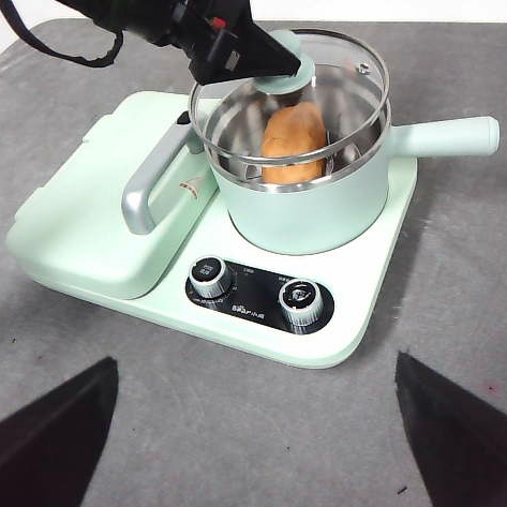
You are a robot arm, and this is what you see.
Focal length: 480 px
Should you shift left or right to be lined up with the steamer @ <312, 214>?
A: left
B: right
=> B
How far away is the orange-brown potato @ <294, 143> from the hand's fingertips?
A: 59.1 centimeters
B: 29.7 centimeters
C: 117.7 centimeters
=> B
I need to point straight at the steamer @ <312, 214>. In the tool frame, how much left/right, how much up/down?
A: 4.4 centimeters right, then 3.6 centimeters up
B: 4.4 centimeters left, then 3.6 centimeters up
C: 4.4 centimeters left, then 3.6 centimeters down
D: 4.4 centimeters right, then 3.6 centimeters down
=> D
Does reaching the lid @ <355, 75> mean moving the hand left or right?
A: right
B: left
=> A
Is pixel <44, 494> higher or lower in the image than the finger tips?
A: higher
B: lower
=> B
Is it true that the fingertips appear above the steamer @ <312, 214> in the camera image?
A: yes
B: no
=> B
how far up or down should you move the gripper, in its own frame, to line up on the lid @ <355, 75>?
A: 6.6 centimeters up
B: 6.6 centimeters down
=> A
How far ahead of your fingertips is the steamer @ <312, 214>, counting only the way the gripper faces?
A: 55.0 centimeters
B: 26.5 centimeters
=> B
